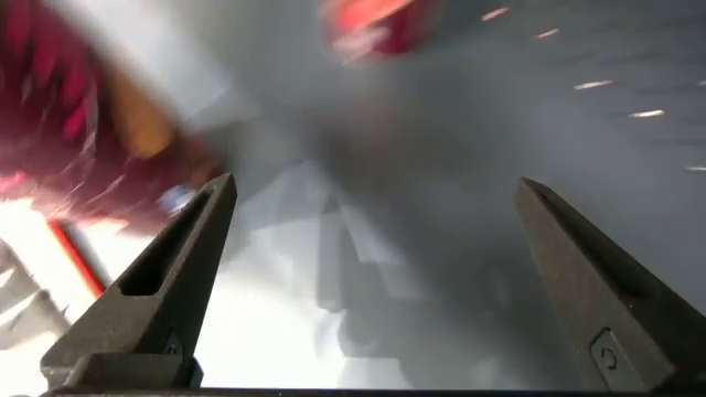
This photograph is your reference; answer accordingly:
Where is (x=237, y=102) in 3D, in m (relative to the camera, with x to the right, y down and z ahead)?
(-0.078, -0.065, 0.244)

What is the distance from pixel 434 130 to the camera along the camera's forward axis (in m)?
0.239

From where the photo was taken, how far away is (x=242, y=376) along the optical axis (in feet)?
0.682

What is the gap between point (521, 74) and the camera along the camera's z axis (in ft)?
0.817

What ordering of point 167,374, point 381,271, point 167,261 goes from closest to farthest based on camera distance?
point 167,374 → point 167,261 → point 381,271

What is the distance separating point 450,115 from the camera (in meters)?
0.242

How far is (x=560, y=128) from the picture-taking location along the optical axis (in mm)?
240

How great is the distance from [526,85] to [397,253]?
14.8 cm

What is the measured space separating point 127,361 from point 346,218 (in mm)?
171

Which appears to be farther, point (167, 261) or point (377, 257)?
point (377, 257)

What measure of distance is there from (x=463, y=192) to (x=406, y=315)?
0.278 ft

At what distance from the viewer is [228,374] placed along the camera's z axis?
8.21 inches

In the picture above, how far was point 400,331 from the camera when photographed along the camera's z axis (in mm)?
210

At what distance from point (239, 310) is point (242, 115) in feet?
0.415

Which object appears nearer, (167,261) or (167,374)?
(167,374)

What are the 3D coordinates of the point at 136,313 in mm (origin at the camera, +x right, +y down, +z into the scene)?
(-41, 22, 67)

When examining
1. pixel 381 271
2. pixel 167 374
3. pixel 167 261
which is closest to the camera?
pixel 167 374

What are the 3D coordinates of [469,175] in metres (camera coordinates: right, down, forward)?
(0.076, -0.014, 0.232)

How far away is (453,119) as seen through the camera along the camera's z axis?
24.1cm

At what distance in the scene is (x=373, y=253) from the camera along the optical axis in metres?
0.220
